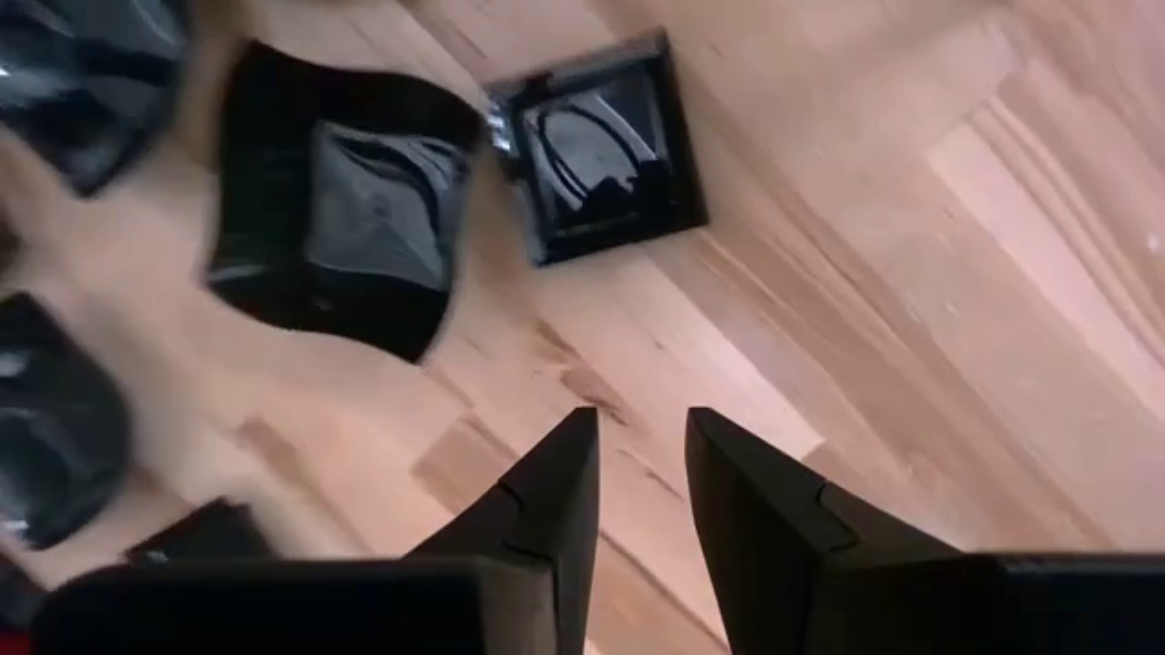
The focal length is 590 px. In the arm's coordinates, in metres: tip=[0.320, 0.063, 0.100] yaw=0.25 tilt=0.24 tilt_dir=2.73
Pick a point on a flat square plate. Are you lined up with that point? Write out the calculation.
Flat square plate: pixel (597, 150)
Going straight down, the gripper lands at: (675, 315)
Error right in the picture ≈ -0.027 m
Error up in the picture ≈ 0.057 m
Picture right, in the arm's axes = (cos(yaw), sin(yaw)) = (cos(0.25), sin(0.25)) = (0.969, 0.247)
Picture up, in the arm's axes = (-sin(yaw), cos(yaw)) = (-0.247, 0.969)
Move = error right × picture right + error up × picture up = -0.027 × (0.969, 0.247) + 0.057 × (-0.247, 0.969) = (-0.040, 0.049) m
New position = tip + move = (0.320, 0.063) + (-0.040, 0.049) = (0.280, 0.112) m
Distance to move = √((-0.040)² + 0.049²) = 0.063 m
Lined up (within 0.02 m)? 0.063 ≥ 0.02, so no
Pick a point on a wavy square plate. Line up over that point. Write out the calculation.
Wavy square plate: pixel (346, 217)
Going straight down, the gripper lands at: (675, 315)
Error right in the picture ≈ -0.118 m
Error up in the picture ≈ 0.034 m
Picture right, in the arm's axes = (cos(yaw), sin(yaw)) = (cos(0.25), sin(0.25)) = (0.969, 0.247)
Picture up, in the arm's axes = (-sin(yaw), cos(yaw)) = (-0.247, 0.969)
Move = error right × picture right + error up × picture up = -0.118 × (0.969, 0.247) + 0.034 × (-0.247, 0.969) = (-0.123, 0.004) m
New position = tip + move = (0.320, 0.063) + (-0.123, 0.004) = (0.197, 0.067) m
Distance to move = √((-0.123)² + 0.004²) = 0.123 m
Already lined up (within 0.02 m)? 0.123 ≥ 0.02, so no
